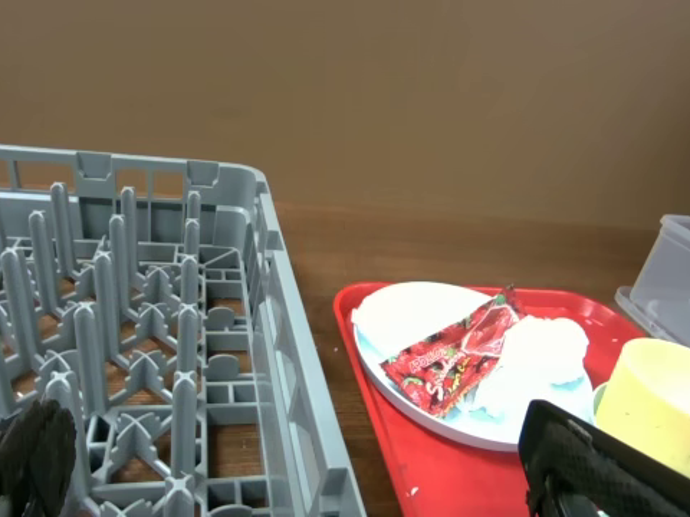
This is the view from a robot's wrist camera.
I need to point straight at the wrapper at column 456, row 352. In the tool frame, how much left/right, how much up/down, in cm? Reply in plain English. To line the gripper up with the wrapper at column 456, row 352 in its own frame, it should move 11.8 centimeters to the right and 14.2 centimeters down.
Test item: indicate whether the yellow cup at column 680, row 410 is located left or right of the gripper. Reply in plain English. Right, that's it.
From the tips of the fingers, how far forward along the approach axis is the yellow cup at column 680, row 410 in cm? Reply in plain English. Estimated 11.2 centimeters.
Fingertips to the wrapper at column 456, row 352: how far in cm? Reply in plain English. 27.9 centimeters in a straight line.
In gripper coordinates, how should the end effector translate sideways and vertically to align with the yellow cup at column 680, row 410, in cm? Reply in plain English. The gripper should go 20.1 centimeters to the right and 10.5 centimeters down.
